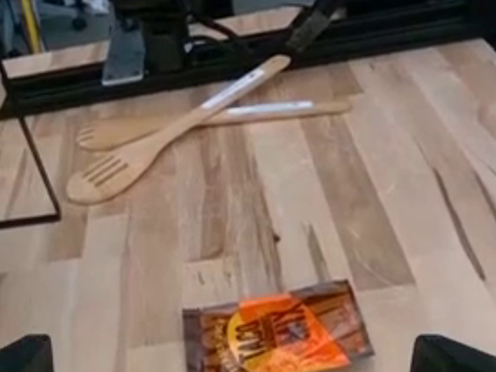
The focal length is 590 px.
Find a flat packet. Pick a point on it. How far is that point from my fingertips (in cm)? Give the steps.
Where the fingertips would meet: at (227, 371), depth: about 11.0 cm
Flat packet: at (278, 334), depth: about 40.7 cm
Ahead = object depth - fingertip depth = 40.7 - 11.0 = 29.7 cm
Right of the fingertips: about 6.2 cm
Down from the fingertips: about 2.7 cm
Total distance = sqrt(ahead^2 + right^2 + down^2) = sqrt(29.7^2 + 6.2^2 + 2.7^2) = 30.5 cm
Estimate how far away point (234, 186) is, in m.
0.561
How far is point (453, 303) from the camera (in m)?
0.416
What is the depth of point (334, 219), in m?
0.502
